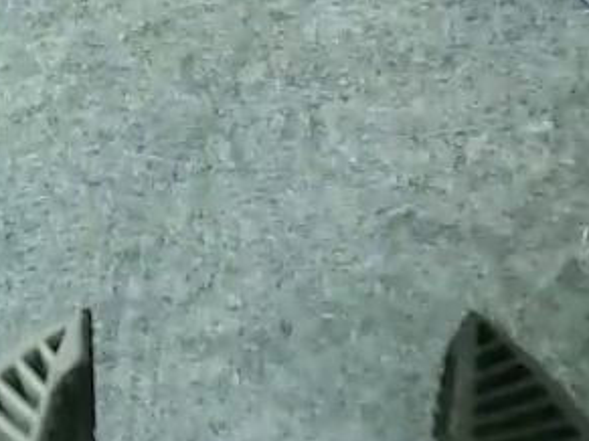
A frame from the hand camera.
Operator: what depth is the spot at (94,310) at
Use centimeters. Answer in a sentence.
Robot: I'd estimate 25.1cm.
Operator: What distance separates the spot at (183,37) from the camera (centimeters)? Answer in a sentence.
Robot: It's about 28.4cm away.
Operator: What distance is the spot at (86,96) from the camera at (centimeters)? Tell me briefly.
Robot: Around 27.9cm.
Operator: I'm wondering how far the spot at (395,3) is from the spot at (140,225). Use centimeters. Tell me briefly.
Robot: Estimated: 10.3cm.
